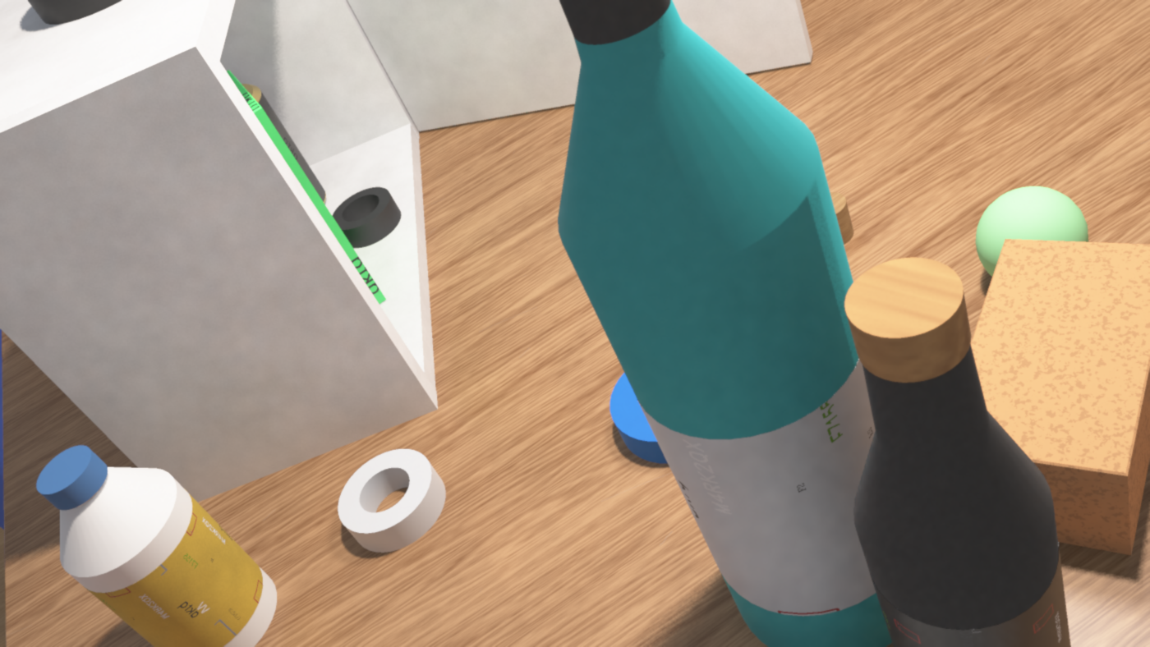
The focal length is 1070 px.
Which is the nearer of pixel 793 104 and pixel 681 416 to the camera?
pixel 681 416

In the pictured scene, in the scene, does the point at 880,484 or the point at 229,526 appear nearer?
the point at 880,484

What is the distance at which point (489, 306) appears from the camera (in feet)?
2.413

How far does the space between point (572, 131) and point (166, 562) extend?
1.122ft

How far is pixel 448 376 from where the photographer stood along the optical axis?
69.8cm

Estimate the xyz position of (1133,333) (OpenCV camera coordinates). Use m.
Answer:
(0.240, 0.004, 0.460)

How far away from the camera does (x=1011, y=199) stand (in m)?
0.549

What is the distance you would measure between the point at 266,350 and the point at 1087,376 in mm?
435

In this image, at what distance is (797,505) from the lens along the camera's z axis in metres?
0.390

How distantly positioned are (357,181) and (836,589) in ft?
1.953

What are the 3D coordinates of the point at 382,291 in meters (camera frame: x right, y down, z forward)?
(-0.138, -0.023, 0.765)

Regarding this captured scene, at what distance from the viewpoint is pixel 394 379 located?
65.7 centimetres

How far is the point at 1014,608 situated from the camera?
12.84 inches

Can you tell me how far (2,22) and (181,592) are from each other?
388mm

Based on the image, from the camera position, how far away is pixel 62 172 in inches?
21.28

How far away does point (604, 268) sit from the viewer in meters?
0.330

